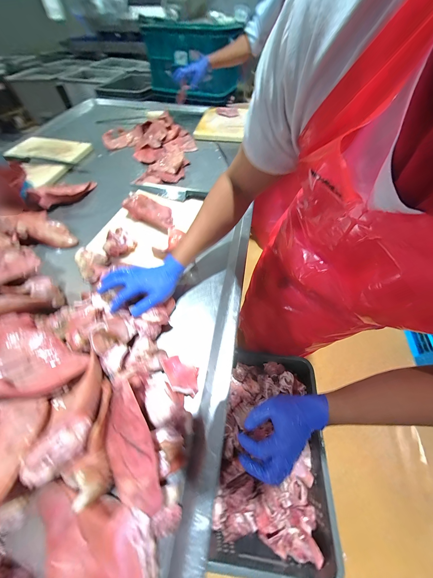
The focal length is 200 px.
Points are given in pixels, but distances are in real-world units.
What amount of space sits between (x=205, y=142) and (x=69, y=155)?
24.36 inches

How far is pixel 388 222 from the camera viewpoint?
0.539ft

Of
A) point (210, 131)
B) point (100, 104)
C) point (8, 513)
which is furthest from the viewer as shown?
point (100, 104)

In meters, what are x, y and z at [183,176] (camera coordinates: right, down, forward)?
(-0.135, -0.453, 0.787)

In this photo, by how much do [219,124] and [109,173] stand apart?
622mm

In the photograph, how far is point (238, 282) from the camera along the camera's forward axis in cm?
46.9

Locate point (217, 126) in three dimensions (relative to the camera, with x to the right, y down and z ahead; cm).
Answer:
(0.7, -84.6, 101.4)

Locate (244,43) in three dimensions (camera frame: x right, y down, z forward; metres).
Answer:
(0.140, -1.220, 0.973)

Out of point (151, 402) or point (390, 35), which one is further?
point (151, 402)

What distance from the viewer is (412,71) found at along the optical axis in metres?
0.128

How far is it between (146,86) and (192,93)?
0.334m

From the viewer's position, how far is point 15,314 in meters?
0.379

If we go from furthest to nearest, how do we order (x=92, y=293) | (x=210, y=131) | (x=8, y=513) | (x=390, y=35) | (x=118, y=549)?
(x=210, y=131) > (x=92, y=293) > (x=8, y=513) > (x=118, y=549) > (x=390, y=35)

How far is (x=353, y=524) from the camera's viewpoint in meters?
0.817

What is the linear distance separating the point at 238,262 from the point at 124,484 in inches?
17.86

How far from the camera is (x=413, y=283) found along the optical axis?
17.3 cm

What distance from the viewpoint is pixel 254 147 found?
27.8 centimetres

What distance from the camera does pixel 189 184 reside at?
2.454ft

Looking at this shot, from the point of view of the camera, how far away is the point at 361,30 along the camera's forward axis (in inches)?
5.55

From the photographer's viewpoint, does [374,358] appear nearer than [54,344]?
No

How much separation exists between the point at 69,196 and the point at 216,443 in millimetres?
863

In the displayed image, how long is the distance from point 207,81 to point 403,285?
1.553 m

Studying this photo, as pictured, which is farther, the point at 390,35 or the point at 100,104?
the point at 100,104
